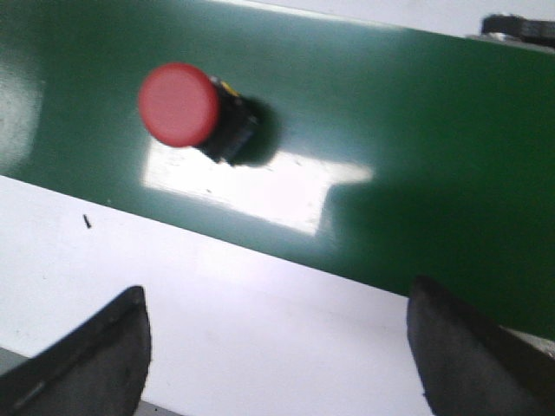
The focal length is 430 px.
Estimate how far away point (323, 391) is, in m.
0.33
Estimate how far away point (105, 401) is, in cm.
8.7
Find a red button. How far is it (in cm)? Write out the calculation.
Pixel: (178, 95)
Edges: (179, 62), (179, 146)
Apparent size = 146 - 62 = 84 px
True size ≈ 3.3 cm
Distance from the camera = focal length · true size / apparent size = 430 · 3.3 / 84 = 16.9 cm
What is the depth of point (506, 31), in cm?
25.8
